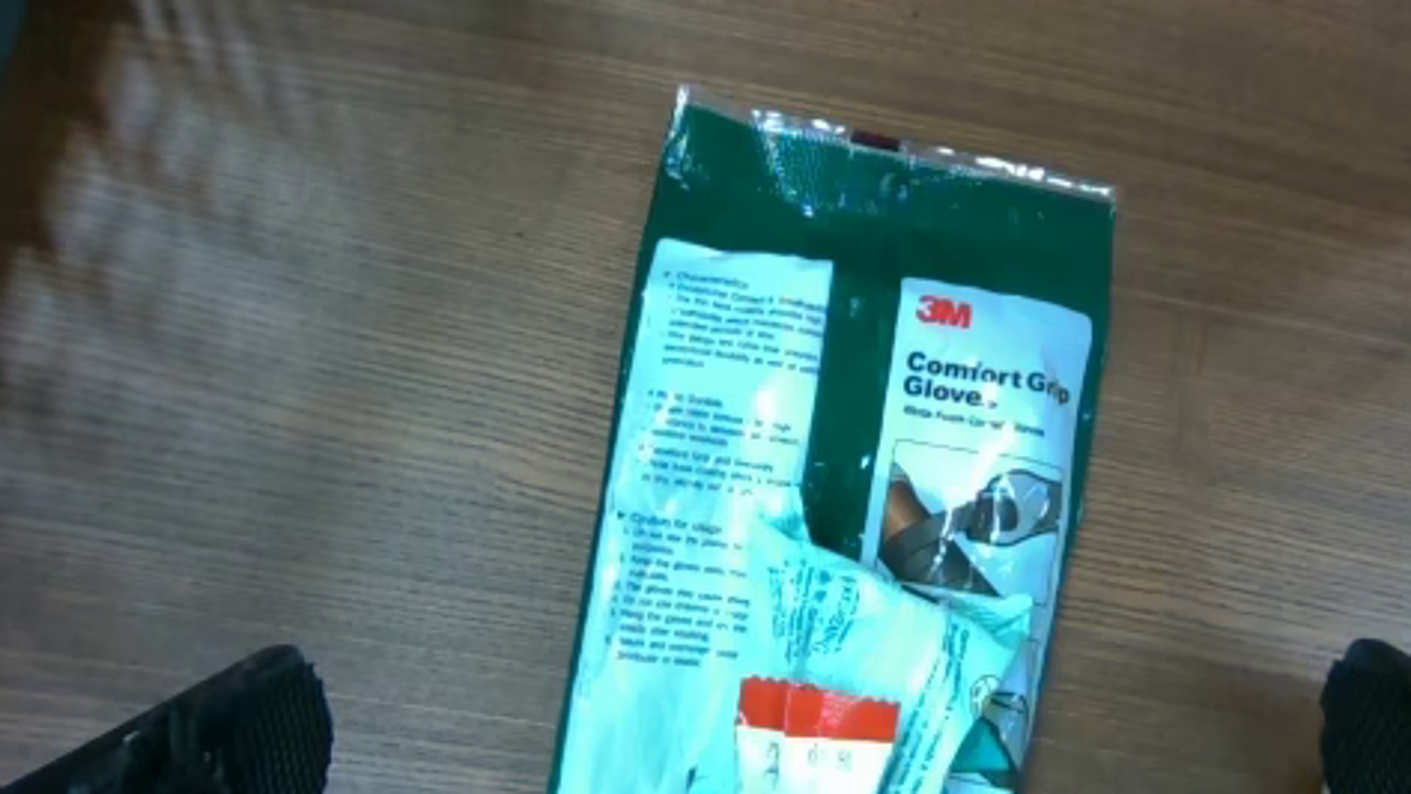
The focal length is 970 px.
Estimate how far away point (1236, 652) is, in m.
0.287
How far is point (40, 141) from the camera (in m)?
0.263
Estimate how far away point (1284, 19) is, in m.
0.326
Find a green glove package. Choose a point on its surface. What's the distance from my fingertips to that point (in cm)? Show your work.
Where the fingertips would meet: at (825, 700), depth ≈ 9.5 cm
Green glove package: at (851, 428), depth ≈ 26.7 cm
Forward = object depth − fingertip depth = 26.7 − 9.5 = 17.2 cm
Right of the fingertips ≈ 0.5 cm
Down from the fingertips ≈ -1.4 cm
Total distance = √(forward² + right² + down²) = √(17.2² + 0.5² + (-1.4)²) = 17.3 cm
